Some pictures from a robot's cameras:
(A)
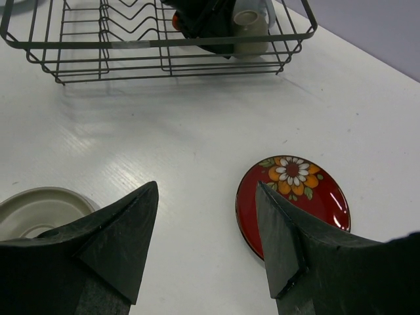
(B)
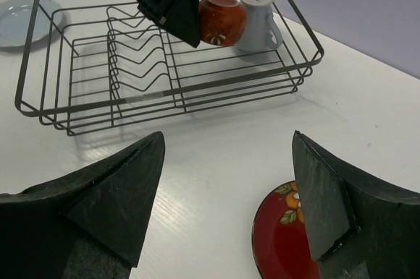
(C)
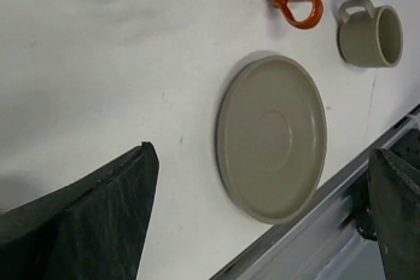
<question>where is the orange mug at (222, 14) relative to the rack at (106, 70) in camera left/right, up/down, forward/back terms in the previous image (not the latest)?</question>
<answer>21.4 cm to the right, 6.6 cm up, 10.3 cm back</answer>
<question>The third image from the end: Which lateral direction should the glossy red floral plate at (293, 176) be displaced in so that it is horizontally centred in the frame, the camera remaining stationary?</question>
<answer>left</answer>
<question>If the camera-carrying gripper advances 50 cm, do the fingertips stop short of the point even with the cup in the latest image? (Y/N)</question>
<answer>N</answer>
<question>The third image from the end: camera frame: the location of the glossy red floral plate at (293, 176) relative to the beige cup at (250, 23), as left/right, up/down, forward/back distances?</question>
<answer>5.9 cm to the right, 24.1 cm down, 2.8 cm back</answer>
